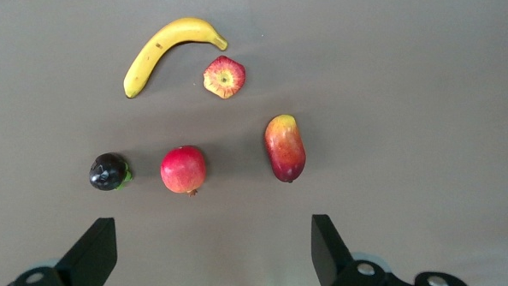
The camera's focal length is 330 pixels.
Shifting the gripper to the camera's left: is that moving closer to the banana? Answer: Yes
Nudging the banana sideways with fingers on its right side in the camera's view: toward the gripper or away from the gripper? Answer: Away from the gripper
